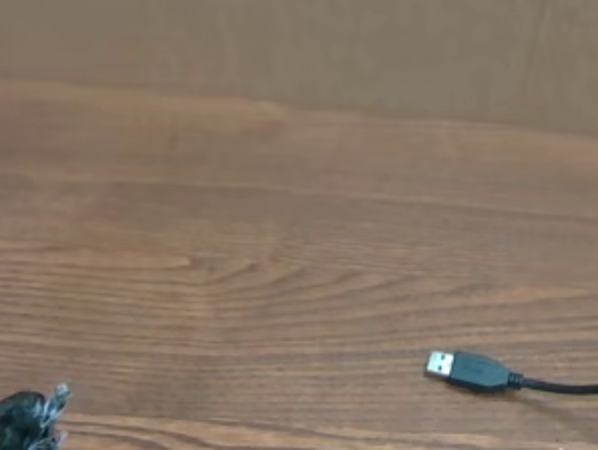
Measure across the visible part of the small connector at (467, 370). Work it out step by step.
Real size ≈ 4.6 cm
Edge pixels: (428, 361), (517, 383)
Size in pixels = sqrt((517 - 428)^2 + (383 - 361)^2) = 92 px
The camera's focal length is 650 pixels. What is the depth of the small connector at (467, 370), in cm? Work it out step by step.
Distance = focal length * real size / size in pixels = 650 * 4.6 / 92 = 32.5 cm
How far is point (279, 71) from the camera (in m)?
0.602
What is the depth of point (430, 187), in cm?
50.6
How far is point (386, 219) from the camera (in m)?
0.459
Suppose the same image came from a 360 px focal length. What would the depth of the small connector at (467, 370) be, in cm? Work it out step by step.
Distance = focal length * real size / size in pixels = 360 * 4.6 / 92 = 18.0 cm
